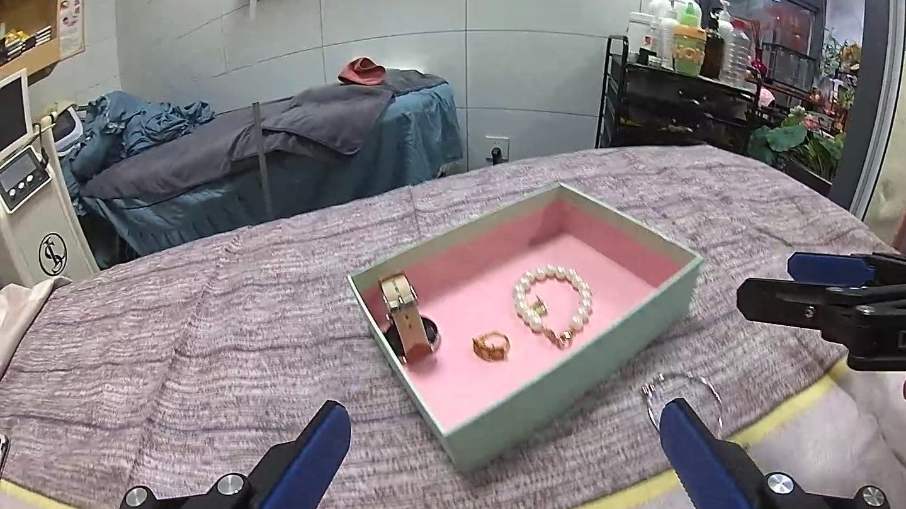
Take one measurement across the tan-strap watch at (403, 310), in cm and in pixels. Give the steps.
Physical size: about 5.8 cm
Edge pixels: (392, 275), (419, 360)
Apparent size = sqrt((419 - 392)^2 + (360 - 275)^2) = 89 px
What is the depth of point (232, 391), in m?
0.222
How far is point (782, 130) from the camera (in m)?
1.696
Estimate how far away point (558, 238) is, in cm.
34.8
